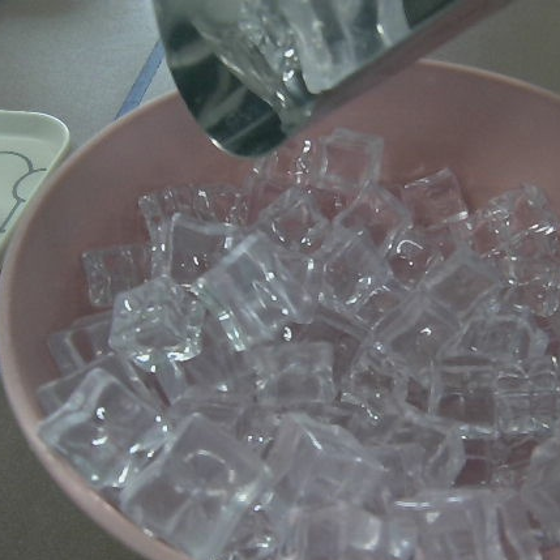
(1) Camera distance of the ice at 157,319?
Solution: Roughly 17.2 centimeters.
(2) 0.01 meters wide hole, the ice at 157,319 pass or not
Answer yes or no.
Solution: No.
